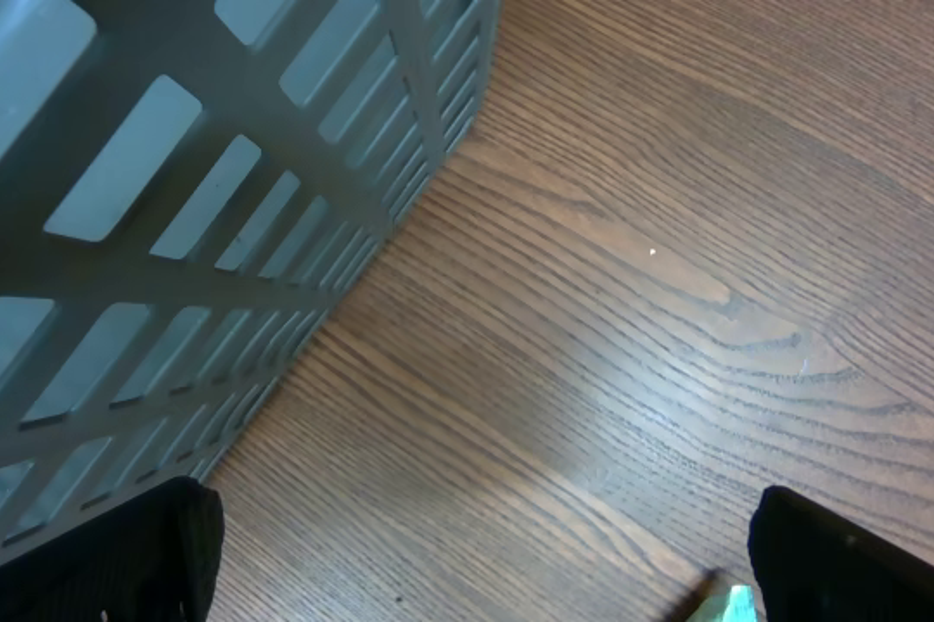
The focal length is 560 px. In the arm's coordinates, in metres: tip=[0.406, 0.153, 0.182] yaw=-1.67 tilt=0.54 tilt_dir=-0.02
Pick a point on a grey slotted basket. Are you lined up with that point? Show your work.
Grey slotted basket: pixel (185, 173)
Where the gripper would land: (495, 411)
Offset right in the picture ≈ -0.053 m
Offset up in the picture ≈ 0.058 m
Picture right, in the arm's axes = (cos(yaw), sin(yaw)) = (cos(-1.67), sin(-1.67)) = (-0.099, -0.995)
Picture up, in the arm's axes = (-sin(yaw), cos(yaw)) = (0.995, -0.099)
Move = offset right × picture right + offset up × picture up = -0.053 × (-0.099, -0.995) + 0.058 × (0.995, -0.099) = (0.063, 0.047) m
New position = tip + move = (0.406, 0.153) + (0.063, 0.047) = (0.469, 0.200) m
Length of the move = √(0.063² + 0.047²) = 0.079 m
Lined up (within 0.02 m)? 0.079 ≥ 0.02, so no
